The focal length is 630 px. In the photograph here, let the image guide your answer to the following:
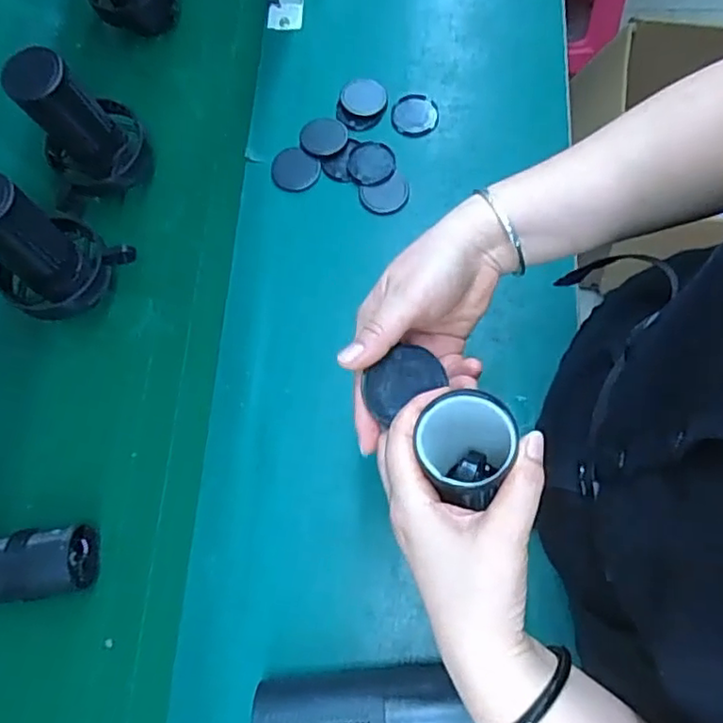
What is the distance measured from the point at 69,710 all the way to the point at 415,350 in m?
0.433

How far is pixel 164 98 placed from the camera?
2.574 ft

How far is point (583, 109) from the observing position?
1128mm

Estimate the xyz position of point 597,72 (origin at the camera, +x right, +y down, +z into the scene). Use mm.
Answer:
(429, -525, 1094)

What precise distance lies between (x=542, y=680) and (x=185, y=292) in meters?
0.487

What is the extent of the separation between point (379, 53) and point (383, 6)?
5.6cm

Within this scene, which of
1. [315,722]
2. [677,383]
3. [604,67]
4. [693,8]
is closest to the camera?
[677,383]

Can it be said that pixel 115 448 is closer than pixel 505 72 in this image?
Yes

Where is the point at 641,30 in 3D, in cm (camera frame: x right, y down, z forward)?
(48.9, -57.8, 104.2)

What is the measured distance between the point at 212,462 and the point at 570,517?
0.328 metres

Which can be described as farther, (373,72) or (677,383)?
(373,72)

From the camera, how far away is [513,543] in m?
0.302

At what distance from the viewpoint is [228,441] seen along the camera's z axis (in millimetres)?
581

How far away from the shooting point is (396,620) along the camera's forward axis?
0.532 meters

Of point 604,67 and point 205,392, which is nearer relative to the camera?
point 205,392

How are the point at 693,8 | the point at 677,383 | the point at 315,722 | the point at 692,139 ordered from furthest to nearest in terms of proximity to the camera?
the point at 693,8
the point at 315,722
the point at 692,139
the point at 677,383

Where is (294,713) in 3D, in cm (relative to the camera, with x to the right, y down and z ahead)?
(-4.8, 25.6, 47.5)

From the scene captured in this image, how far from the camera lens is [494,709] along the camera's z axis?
292mm

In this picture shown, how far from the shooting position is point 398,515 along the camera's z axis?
1.051ft

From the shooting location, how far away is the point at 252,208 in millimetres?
641

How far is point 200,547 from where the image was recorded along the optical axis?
0.558 metres

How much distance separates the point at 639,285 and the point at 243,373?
0.357 metres

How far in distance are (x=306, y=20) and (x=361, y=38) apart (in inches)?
2.56
